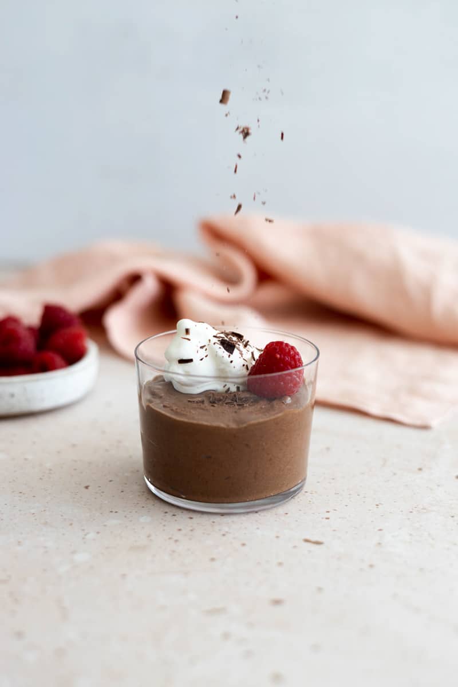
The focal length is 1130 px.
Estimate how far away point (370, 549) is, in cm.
47.3
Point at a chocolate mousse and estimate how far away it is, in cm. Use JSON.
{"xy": [223, 442], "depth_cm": 47.9}
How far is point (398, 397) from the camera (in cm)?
63.9
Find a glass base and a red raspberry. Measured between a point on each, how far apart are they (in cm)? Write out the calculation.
Glass base: pixel (227, 507), depth ≈ 49.2 cm
Red raspberry: pixel (276, 364), depth ≈ 49.3 cm
Gap in the image plane ≈ 6.6 cm
Depth gap = 49.3 − 49.2 = 0.1 cm
Total distance = √(gap in the image plane² + depth gap²) = √(6.6² + 0.1²) = 6.6 cm
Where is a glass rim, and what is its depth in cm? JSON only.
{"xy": [226, 375], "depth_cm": 50.1}
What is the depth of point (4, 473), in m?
0.540
